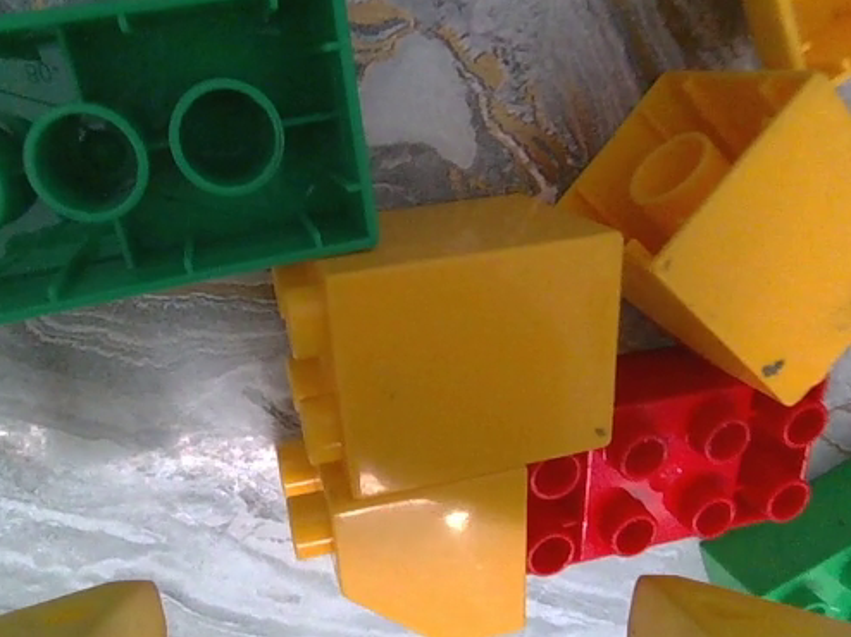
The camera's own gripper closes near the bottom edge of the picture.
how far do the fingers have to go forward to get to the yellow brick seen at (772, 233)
0.8 in
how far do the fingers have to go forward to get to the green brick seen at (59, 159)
0.6 in
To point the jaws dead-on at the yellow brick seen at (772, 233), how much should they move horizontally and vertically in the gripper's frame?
2.0 in right, 1.9 in up
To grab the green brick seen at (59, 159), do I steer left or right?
left
